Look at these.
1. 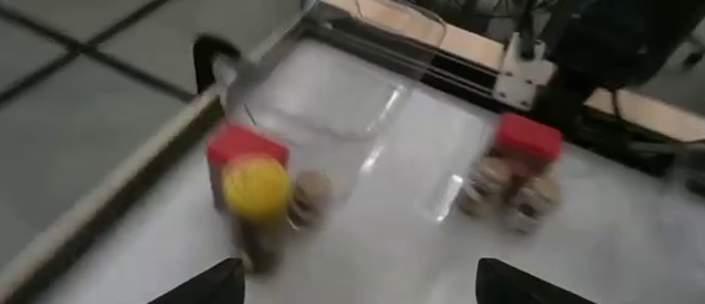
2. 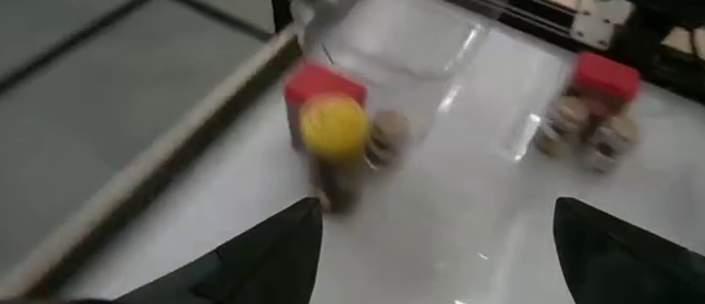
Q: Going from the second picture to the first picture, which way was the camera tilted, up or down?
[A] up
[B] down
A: [A] up
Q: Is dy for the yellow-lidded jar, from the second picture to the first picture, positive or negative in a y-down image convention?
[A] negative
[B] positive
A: [B] positive
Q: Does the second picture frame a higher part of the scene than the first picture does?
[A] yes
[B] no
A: [B] no
